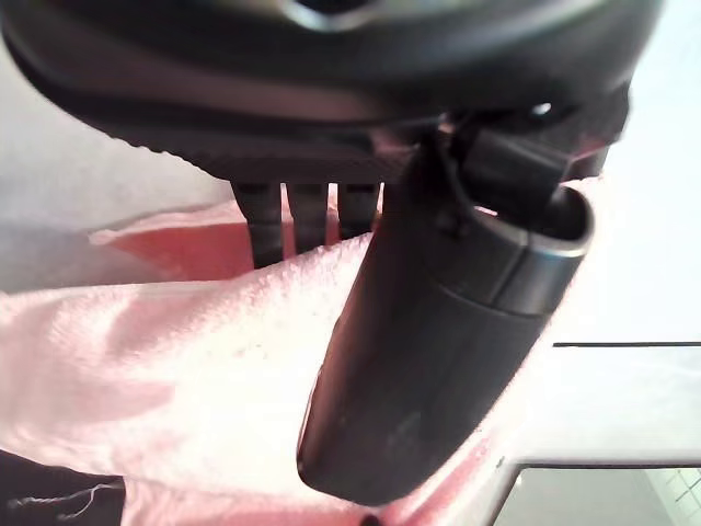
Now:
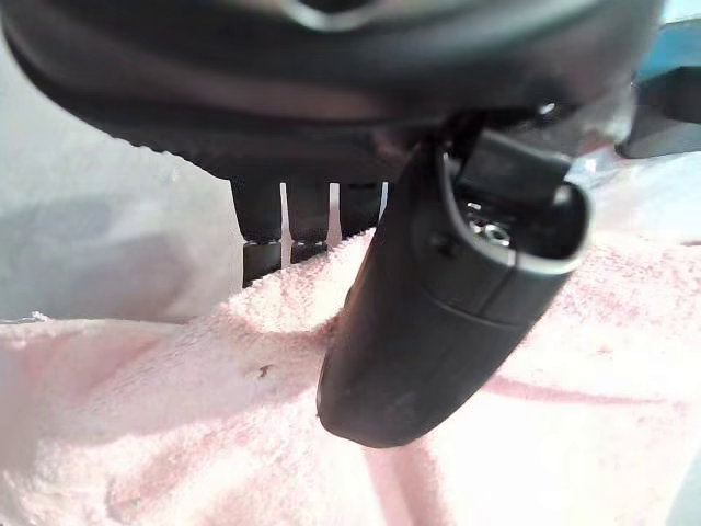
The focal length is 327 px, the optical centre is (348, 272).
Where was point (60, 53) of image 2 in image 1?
on the gripper
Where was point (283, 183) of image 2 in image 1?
on the gripper
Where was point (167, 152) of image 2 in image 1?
on the gripper
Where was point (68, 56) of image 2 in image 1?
on the gripper
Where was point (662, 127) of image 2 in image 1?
out of view
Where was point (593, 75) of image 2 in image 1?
on the gripper
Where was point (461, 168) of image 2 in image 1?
on the gripper
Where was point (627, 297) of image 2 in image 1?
out of view
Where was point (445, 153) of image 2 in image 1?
on the gripper
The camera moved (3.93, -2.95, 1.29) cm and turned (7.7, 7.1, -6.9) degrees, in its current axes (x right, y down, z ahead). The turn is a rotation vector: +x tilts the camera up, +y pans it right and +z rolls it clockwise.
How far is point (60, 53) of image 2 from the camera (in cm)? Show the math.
Same point in image 1: it moves with the camera, so can't triangulate
Depth by eye: about 4.5 cm
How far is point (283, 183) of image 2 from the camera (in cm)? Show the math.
Same point in image 1: it moves with the camera, so can't triangulate
Depth by eye: about 5.6 cm
